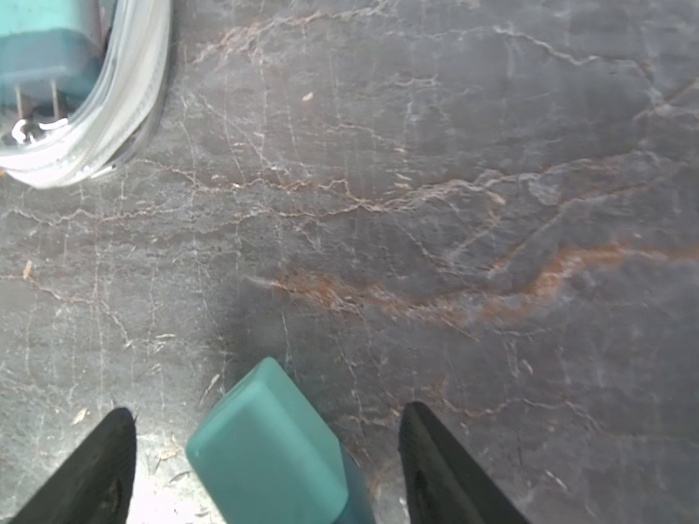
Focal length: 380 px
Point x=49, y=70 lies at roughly 9.9cm from the camera.
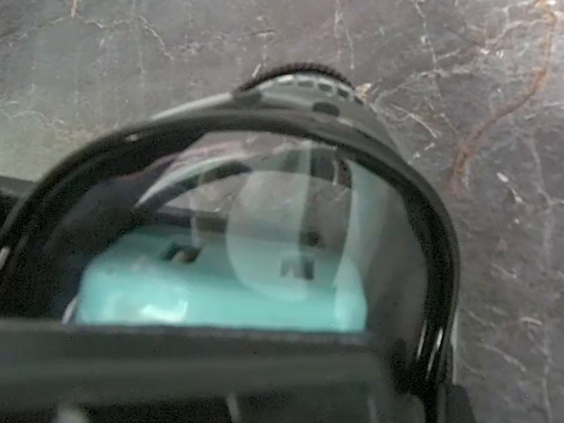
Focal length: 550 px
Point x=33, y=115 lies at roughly 20.2cm from the camera.
